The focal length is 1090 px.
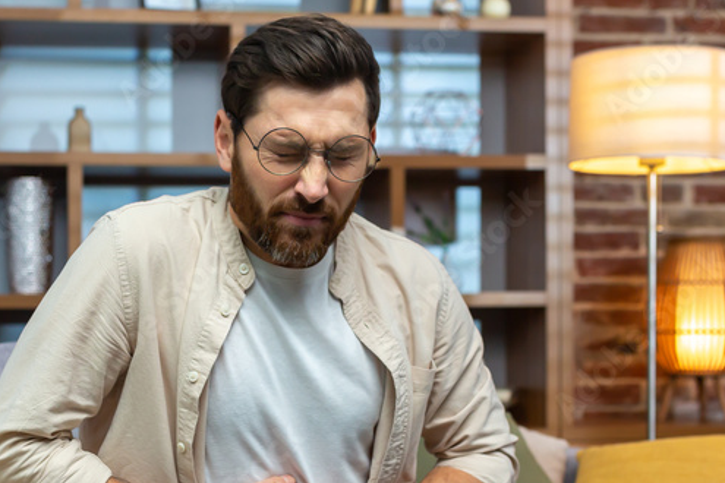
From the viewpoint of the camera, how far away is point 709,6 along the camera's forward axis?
3674mm

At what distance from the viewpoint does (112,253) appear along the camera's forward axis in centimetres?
128

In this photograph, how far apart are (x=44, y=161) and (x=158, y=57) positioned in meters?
0.55

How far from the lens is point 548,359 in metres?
3.16

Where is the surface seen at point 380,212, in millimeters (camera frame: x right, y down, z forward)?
(51, -84, 3299)

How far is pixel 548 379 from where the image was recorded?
3.15 meters

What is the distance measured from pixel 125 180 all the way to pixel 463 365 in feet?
6.51

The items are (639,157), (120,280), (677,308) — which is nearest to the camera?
(120,280)

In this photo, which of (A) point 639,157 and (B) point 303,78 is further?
(A) point 639,157

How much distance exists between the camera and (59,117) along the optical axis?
127 inches

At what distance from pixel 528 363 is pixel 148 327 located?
217 cm

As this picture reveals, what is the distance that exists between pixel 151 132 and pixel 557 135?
121 cm

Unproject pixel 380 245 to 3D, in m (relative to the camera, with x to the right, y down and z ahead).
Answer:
(0.02, 0.01, 1.49)

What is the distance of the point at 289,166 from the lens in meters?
1.28

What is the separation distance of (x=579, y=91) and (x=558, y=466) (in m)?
1.01

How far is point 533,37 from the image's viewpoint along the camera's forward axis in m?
3.32

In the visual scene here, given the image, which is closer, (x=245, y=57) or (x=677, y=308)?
(x=245, y=57)

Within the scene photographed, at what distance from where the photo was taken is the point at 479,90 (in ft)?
11.5

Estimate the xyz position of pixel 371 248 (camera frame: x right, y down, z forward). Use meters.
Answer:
(0.01, 0.01, 1.48)

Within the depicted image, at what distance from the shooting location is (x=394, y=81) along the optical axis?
342cm

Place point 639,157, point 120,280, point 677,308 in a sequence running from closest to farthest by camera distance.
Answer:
1. point 120,280
2. point 639,157
3. point 677,308

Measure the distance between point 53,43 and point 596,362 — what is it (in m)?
1.95
